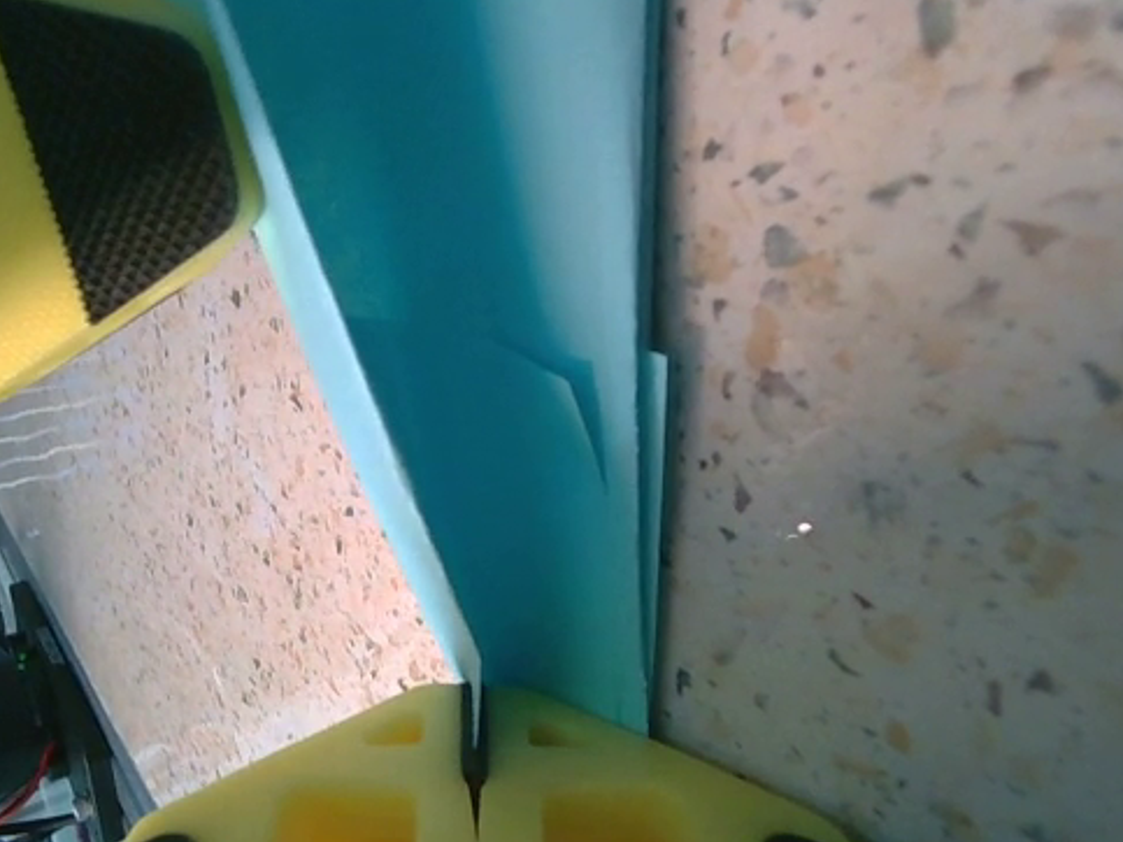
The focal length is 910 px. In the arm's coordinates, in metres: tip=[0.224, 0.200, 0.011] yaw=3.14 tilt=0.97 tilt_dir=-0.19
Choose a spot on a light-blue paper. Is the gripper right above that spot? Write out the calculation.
Light-blue paper: at (428, 3)
Where the gripper would land: (535, 710)
Offset right in the picture ≈ -0.001 m
Offset up in the picture ≈ 0.069 m
Picture right, in the arm's axes = (cos(yaw), sin(yaw)) = (cos(3.14), sin(3.14)) = (-1.000, 0.002)
Picture up, in the arm's axes = (-sin(yaw), cos(yaw)) = (-0.002, -1.000)
Move = offset right * picture right + offset up * picture up = -0.001 * (-1.000, 0.002) + 0.069 * (-0.002, -1.000) = (0.001, -0.069) m
Goal = tip + move = (0.224, 0.200) + (0.001, -0.069) = (0.225, 0.131) m
Distance to move = sqrt(0.001^2 + (-0.069)^2) = 0.069 m
Lined up (within 0.02 m)? 0.069 >= 0.02, so no
